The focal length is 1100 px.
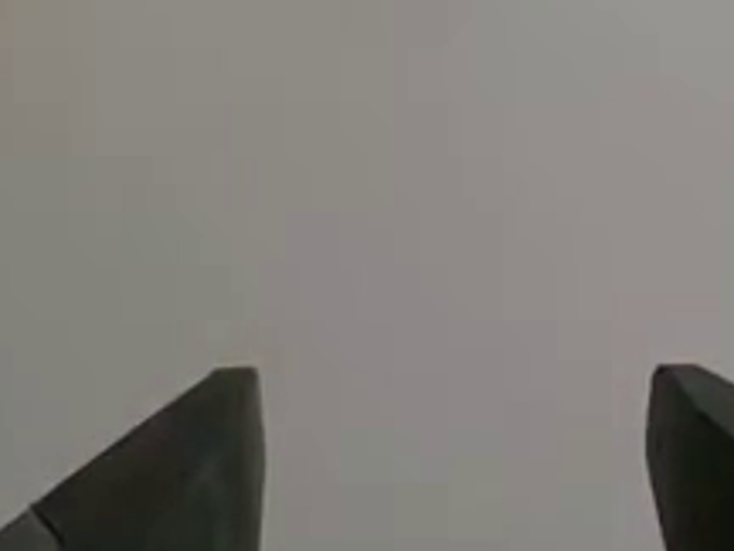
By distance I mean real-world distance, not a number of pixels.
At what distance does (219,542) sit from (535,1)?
10.17 inches

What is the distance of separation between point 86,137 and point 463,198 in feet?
0.367

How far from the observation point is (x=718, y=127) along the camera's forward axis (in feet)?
0.894

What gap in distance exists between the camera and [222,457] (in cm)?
8.5

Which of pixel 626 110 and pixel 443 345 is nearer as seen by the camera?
pixel 443 345

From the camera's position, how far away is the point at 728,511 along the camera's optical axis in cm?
8.9

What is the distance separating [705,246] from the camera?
25.0 cm

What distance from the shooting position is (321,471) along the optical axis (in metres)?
0.230

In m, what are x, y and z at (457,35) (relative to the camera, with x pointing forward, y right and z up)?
(0.311, 0.025, 0.068)

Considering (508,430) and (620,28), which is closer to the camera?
(508,430)

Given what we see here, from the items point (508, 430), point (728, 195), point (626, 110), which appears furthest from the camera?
point (626, 110)

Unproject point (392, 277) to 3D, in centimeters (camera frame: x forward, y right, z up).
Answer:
(25.9, 0.6, 0.0)

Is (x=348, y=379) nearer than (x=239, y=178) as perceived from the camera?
Yes

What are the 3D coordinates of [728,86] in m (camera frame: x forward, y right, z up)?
(0.281, 0.092, 0.048)

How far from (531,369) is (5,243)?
0.143 meters

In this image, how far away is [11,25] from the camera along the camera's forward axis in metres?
0.351

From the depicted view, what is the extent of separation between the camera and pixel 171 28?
335 millimetres

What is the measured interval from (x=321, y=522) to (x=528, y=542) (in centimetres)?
4.1

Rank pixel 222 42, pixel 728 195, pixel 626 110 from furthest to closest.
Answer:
1. pixel 222 42
2. pixel 626 110
3. pixel 728 195

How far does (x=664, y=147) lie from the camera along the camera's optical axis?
271 millimetres

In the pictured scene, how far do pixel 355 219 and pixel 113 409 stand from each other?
0.074 meters

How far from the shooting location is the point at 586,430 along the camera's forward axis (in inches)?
8.88

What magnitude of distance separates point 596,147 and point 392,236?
56 mm
